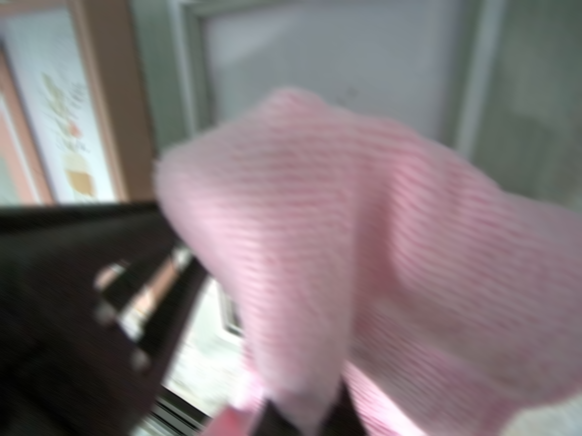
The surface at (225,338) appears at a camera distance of 17.6 cm.
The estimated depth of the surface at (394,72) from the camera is 7.9 cm.
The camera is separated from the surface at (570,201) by 7.3 cm.
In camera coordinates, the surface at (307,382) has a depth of 6.4 cm.
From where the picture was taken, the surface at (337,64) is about 8.6 cm away.
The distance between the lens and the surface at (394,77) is 8.0 cm.
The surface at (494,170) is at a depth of 7.7 cm.
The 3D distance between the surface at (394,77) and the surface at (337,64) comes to 2.0 cm.
